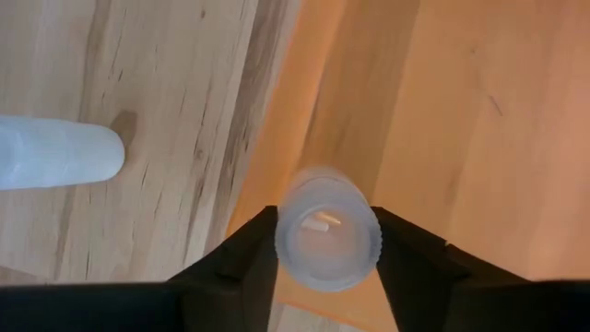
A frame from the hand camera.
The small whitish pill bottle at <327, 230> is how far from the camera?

I'd say 95 mm.

